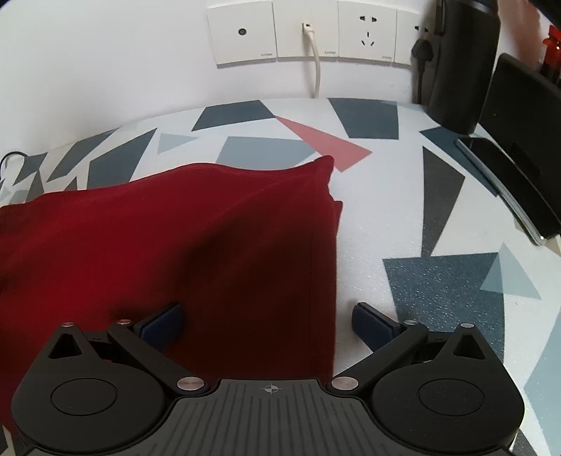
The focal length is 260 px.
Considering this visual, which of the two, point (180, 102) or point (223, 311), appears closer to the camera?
point (223, 311)

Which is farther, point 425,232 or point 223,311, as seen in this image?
point 425,232

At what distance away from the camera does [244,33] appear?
0.26 meters

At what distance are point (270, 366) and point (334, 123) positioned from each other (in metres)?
0.27

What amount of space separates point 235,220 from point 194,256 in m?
0.03

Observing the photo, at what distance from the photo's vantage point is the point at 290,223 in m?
0.14

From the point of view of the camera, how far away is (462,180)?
0.685ft

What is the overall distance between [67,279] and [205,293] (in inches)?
4.11

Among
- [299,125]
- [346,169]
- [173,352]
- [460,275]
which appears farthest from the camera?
[299,125]

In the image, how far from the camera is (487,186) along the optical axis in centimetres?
20.2

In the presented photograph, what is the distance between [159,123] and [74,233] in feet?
0.80

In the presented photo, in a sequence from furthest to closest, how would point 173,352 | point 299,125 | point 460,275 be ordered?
point 299,125, point 460,275, point 173,352

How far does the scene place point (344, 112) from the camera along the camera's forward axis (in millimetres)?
296

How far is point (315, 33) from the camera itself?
0.26m

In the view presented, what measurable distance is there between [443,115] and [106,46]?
48.9cm

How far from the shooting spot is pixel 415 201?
196 mm

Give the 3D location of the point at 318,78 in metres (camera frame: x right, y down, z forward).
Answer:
(0.068, -0.221, 0.296)

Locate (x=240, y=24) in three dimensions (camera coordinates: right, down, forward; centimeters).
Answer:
(-3.5, -28.1, 24.7)

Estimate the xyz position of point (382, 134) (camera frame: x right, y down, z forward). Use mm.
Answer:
(130, -124, 259)

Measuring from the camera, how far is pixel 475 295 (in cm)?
14.1

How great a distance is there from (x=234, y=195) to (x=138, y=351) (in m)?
0.11

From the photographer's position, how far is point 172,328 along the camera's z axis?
110mm
